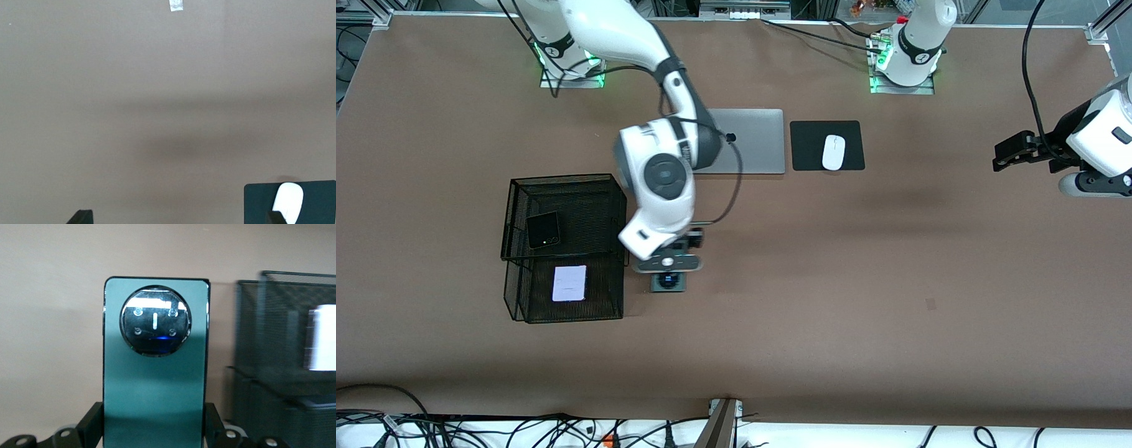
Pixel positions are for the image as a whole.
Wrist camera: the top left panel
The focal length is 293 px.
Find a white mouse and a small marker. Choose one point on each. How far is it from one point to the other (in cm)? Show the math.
White mouse: pixel (288, 202), depth ~ 63.4 cm
Small marker: pixel (176, 2), depth ~ 55.4 cm
Offset across the image ~ 47.1 cm
Depth offset = 63.4 - 55.4 = 8.0 cm
Total distance = sqrt(offset across the image**2 + depth offset**2) = sqrt(47.1**2 + 8.0**2) = 47.8 cm
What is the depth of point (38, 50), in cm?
57.4
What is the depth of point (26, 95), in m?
0.593
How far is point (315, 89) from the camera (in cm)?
59.2
